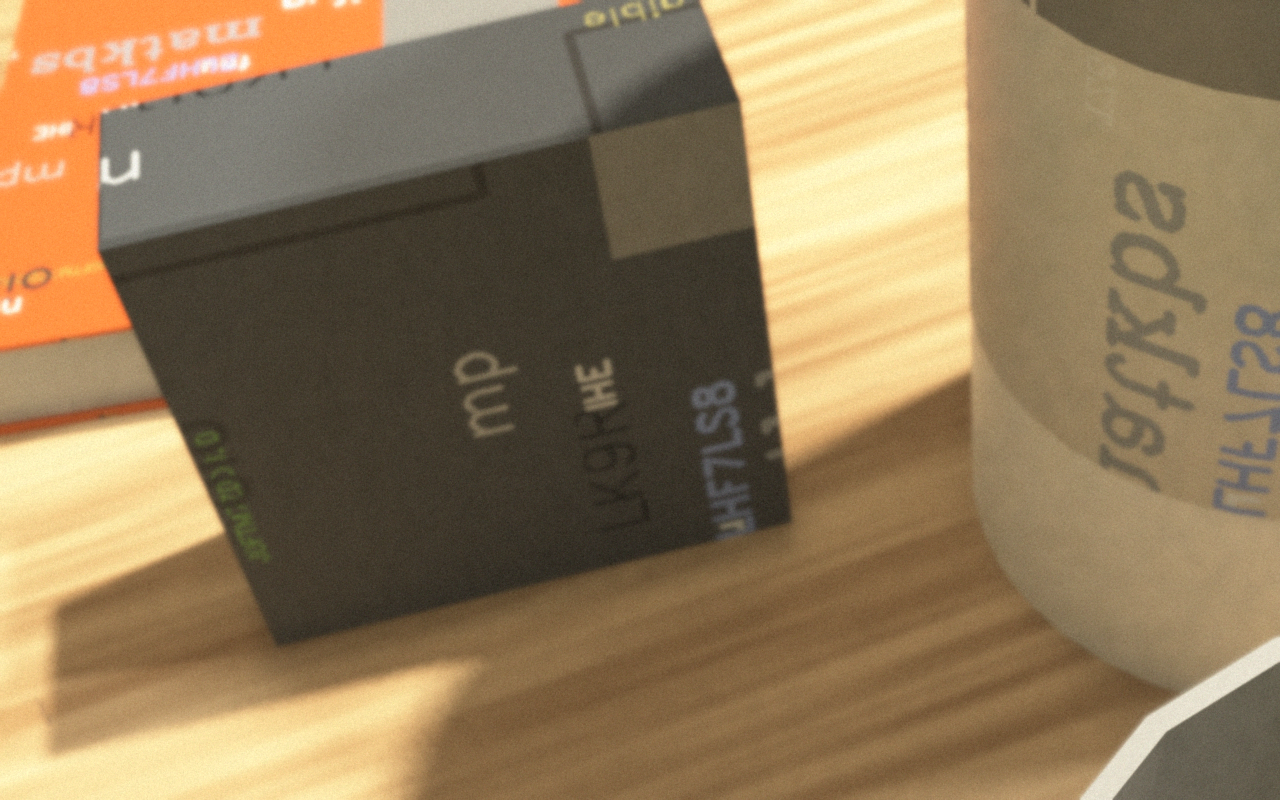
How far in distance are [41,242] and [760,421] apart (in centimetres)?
14.2

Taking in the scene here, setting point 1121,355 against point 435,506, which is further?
point 435,506

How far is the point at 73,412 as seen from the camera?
334mm

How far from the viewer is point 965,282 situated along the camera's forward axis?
1.075ft

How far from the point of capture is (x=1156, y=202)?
20.7 centimetres

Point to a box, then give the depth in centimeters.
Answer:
(456, 308), 25.1 centimeters

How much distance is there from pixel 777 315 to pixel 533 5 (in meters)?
0.087

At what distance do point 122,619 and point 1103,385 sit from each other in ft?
0.522

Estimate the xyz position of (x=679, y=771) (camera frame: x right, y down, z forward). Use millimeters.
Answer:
(6, 52, 267)

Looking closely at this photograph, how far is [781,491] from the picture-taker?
0.289 meters

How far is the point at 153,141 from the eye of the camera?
0.808 feet

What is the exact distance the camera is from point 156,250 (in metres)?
0.235

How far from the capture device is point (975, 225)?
0.815 ft

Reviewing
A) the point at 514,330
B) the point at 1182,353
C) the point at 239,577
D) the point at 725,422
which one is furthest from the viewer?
the point at 239,577

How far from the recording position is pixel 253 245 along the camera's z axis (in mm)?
237

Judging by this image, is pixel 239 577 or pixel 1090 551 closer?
pixel 1090 551

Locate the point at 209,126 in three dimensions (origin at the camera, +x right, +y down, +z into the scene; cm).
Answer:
(-5.6, -3.6, 24.7)

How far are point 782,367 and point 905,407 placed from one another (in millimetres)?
23
